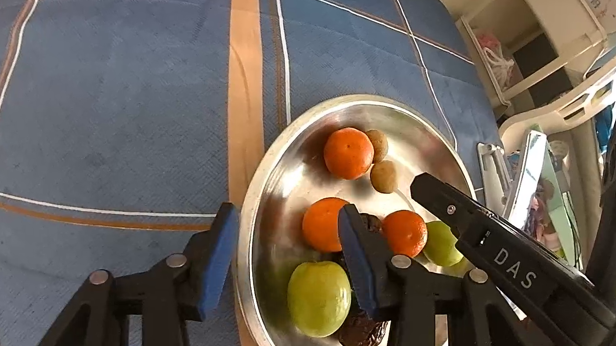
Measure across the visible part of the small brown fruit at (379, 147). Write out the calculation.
True span ≈ 2.5 cm
Endpoints: (375, 129), (382, 160)
Span in the image = √((382 − 375)² + (160 − 129)²) = 32 px
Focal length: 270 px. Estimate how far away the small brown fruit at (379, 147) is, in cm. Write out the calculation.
Distance = focal length × true span ÷ span in the image = 270 × 2.5 ÷ 32 = 21.1 cm
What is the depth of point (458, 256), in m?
0.18
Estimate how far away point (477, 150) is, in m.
0.30
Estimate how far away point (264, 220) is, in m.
0.15
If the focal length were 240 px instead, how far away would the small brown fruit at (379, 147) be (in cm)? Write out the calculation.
Distance = focal length × true span ÷ span in the image = 240 × 2.5 ÷ 32 = 18.8 cm
